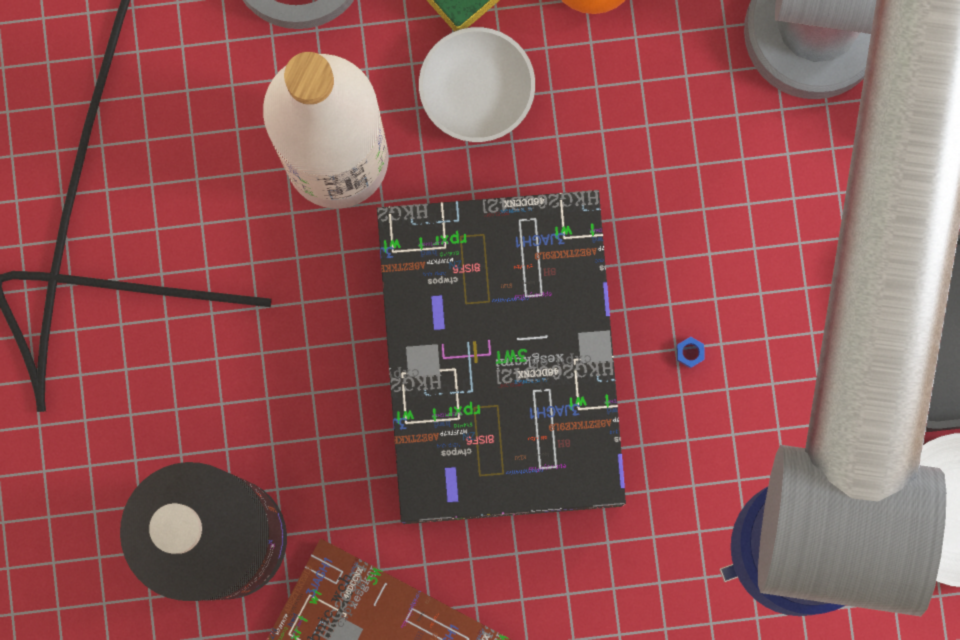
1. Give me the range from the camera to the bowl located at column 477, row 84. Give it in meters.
The bowl located at column 477, row 84 sits 1.88 metres from the camera.
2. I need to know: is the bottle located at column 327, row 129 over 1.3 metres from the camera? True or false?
True
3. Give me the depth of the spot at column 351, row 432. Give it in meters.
Along the camera's viewing axis, the spot at column 351, row 432 is 1.86 metres out.
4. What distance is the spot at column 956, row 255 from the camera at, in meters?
In this image, the depth of the spot at column 956, row 255 is roughly 1.87 metres.
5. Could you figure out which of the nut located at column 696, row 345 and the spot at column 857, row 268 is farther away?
Between the spot at column 857, row 268 and the nut located at column 696, row 345, the one that lies farther from the camera is the nut located at column 696, row 345.
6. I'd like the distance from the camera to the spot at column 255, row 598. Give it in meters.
Measured from the camera, the spot at column 255, row 598 is 1.85 metres away.
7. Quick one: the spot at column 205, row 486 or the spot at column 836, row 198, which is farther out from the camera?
Of the pair the spot at column 836, row 198 and the spot at column 205, row 486, the one farther out is the spot at column 836, row 198.
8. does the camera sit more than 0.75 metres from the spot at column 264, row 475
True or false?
True
